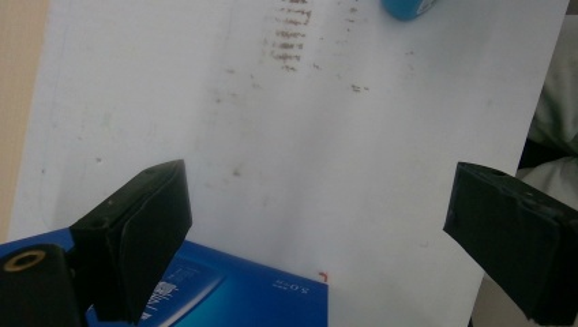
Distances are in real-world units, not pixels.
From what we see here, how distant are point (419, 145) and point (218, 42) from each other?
22.2cm

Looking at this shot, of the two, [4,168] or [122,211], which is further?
[4,168]

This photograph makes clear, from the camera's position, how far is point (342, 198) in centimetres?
29.1

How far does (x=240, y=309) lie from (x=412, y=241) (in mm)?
172

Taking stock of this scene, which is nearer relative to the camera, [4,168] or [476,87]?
[476,87]

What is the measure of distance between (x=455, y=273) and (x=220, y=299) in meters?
0.219

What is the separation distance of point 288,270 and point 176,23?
0.277 metres

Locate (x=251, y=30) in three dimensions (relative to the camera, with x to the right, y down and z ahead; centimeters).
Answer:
(-3.8, -13.3, 29.4)

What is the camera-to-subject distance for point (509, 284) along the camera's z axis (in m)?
0.068

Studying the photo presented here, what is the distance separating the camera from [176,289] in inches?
8.65

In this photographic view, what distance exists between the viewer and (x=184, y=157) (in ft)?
1.011

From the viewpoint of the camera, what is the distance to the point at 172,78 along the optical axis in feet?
1.004

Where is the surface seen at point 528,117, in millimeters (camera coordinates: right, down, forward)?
(219, -42, 269)

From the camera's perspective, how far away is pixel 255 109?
29.7cm

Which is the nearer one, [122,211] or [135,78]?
[122,211]

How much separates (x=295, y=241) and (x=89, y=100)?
267 millimetres

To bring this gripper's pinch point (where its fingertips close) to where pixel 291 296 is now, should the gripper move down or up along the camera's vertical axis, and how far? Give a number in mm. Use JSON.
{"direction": "down", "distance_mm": 107}

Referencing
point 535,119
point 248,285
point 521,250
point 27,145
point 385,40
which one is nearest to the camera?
point 521,250

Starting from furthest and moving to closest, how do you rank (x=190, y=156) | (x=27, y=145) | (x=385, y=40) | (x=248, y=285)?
(x=27, y=145) → (x=190, y=156) → (x=385, y=40) → (x=248, y=285)

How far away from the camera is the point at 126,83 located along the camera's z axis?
0.312 meters

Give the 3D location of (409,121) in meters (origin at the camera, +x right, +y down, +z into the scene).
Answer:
(0.114, -0.040, 0.281)

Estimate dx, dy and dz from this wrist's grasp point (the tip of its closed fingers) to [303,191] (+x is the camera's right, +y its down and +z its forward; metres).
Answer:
(0.004, 0.020, 0.181)

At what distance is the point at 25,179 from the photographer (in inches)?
12.97

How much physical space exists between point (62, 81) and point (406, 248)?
1.318 feet

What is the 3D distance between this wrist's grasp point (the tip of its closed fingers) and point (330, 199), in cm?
18.3

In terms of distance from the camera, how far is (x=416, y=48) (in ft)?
0.910

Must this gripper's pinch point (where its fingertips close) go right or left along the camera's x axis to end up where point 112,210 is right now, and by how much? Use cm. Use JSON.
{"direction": "left", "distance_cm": 4.9}
